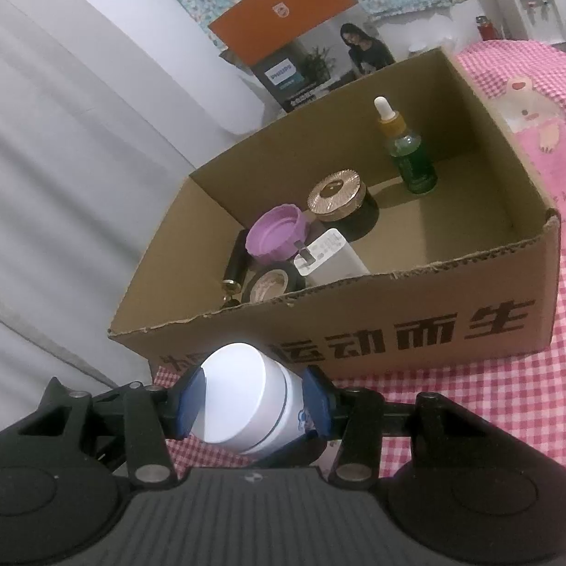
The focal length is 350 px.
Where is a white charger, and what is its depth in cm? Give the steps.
Position in the image: (329, 261)
Edges: (306, 282), (352, 249)
Size in pixels = sqrt((352 - 306)^2 + (282 - 249)^2) = 57 px
Actual size ≈ 4.2 cm
Distance from the camera = focal length * actual size / size in pixels = 350 * 4.2 / 57 = 25.8 cm
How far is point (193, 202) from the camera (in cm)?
37.0
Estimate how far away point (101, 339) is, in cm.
112.0
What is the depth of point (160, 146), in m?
1.333
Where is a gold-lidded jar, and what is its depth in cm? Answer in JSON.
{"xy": [342, 202], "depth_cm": 27.9}
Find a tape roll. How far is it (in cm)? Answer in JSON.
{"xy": [275, 279], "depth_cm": 33.4}
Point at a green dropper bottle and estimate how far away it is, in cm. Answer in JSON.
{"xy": [406, 148], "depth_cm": 24.4}
